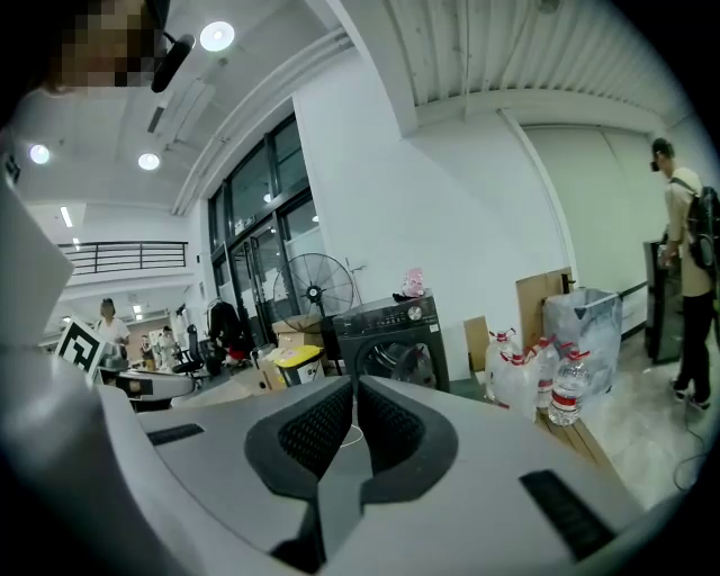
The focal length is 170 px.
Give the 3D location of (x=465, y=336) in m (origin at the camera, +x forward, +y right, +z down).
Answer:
(1.201, 0.863, 0.354)

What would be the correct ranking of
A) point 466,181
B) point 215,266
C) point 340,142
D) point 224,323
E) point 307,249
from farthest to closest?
point 215,266 > point 224,323 > point 307,249 > point 340,142 > point 466,181

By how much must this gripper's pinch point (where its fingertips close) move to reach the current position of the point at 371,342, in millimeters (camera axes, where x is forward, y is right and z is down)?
(802, 88, 221)

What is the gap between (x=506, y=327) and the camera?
118.0 centimetres

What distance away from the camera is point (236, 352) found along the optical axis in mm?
2754

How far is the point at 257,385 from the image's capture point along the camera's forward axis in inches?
79.28

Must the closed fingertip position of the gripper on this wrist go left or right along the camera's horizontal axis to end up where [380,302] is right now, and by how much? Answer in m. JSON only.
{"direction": "right", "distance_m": 0.172}

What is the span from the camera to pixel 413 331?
31.97 inches

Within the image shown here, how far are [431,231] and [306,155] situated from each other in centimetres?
180.1

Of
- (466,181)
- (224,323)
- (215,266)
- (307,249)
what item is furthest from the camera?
(215,266)

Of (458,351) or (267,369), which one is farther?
(267,369)

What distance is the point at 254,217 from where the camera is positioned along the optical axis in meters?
2.58

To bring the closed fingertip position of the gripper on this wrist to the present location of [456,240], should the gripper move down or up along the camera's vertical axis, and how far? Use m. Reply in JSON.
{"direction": "up", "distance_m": 0.502}

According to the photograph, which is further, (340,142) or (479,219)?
(340,142)

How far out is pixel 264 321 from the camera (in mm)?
2747

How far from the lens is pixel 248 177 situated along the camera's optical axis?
2.85 m

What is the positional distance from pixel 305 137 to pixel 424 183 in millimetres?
1731

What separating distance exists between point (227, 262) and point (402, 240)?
3.50 meters

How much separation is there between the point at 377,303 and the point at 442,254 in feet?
2.44

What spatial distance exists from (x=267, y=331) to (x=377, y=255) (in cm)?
233.8

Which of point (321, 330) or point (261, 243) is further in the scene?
point (261, 243)

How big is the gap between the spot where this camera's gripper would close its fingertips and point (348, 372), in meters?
1.01

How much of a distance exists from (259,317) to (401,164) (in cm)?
308.4

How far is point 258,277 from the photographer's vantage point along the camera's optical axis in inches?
108.74

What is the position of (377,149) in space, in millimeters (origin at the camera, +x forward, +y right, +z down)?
(1448, 212, -1489)

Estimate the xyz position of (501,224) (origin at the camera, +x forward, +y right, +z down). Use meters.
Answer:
(1.131, 1.224, -0.579)

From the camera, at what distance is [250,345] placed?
3045mm
